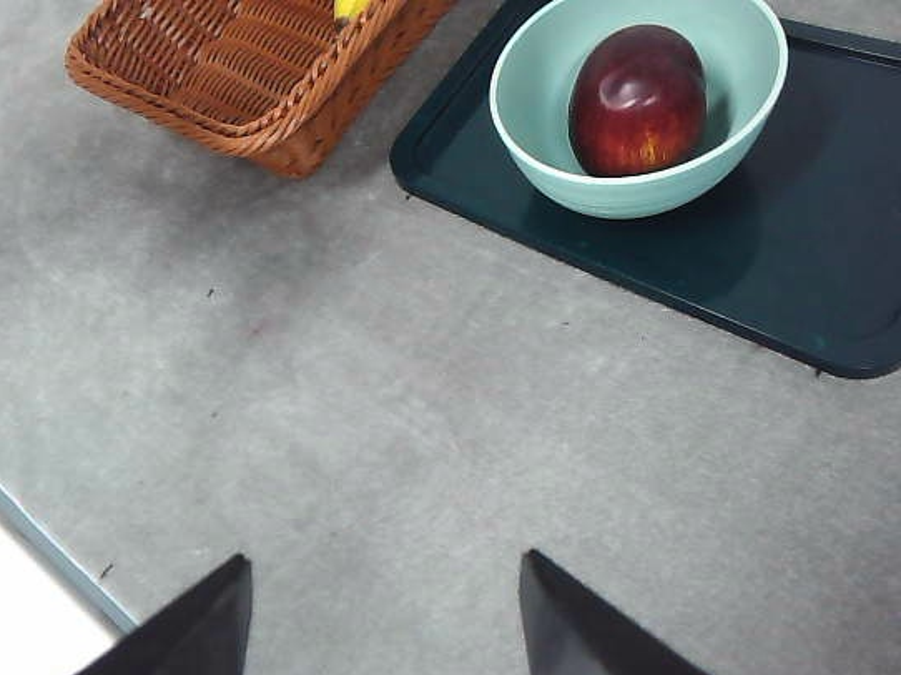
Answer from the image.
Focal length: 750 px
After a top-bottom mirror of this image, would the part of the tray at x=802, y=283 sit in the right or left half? right
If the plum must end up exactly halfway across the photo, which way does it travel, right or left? left
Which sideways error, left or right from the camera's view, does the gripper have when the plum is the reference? left
